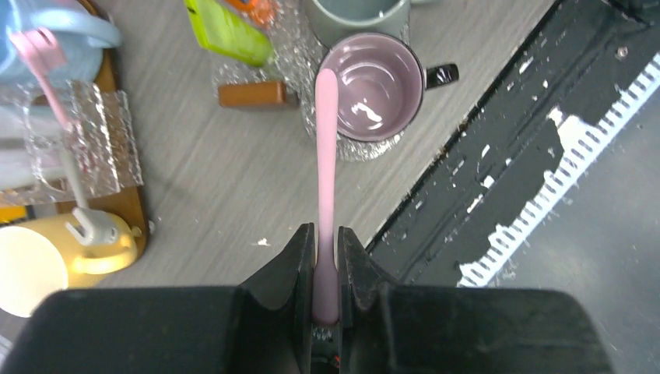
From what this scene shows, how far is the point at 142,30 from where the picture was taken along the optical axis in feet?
1.203

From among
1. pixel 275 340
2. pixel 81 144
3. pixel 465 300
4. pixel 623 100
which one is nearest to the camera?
pixel 465 300

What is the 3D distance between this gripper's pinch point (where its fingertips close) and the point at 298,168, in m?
0.236

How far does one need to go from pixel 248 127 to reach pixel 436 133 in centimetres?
20.6

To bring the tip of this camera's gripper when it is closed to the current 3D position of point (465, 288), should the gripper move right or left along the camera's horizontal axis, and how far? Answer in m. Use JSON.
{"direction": "right", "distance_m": 0.017}

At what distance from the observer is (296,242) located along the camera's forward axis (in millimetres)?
115

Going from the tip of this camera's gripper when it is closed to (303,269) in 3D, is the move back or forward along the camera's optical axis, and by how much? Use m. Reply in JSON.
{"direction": "back", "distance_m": 0.058}

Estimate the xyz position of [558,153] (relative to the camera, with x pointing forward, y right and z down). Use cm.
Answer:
(35.4, 24.2, -3.7)

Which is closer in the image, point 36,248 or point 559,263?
point 36,248

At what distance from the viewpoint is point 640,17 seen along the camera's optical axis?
0.325m

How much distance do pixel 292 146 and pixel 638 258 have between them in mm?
400

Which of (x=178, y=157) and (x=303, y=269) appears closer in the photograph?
(x=303, y=269)

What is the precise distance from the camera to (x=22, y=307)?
0.957ft

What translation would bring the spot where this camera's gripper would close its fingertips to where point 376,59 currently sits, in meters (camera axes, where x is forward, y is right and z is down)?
(0.154, 0.045, -0.134)

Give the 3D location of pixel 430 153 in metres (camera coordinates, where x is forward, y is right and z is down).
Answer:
(0.367, 0.109, -0.038)

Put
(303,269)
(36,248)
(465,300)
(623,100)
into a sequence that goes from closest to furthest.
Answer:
1. (465,300)
2. (303,269)
3. (36,248)
4. (623,100)

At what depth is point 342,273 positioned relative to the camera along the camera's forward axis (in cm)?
8.9

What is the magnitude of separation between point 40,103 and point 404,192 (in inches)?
14.25

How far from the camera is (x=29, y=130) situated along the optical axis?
0.286 metres

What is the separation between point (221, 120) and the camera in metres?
0.377

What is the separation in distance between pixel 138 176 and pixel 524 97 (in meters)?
0.421

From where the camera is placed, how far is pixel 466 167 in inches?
14.38

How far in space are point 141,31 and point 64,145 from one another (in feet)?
0.513

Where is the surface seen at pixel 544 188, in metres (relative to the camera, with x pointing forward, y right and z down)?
(0.361, 0.232, 0.001)

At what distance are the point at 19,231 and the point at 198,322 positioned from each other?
34.9 cm

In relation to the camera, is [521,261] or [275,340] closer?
[275,340]

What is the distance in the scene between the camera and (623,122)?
0.345m
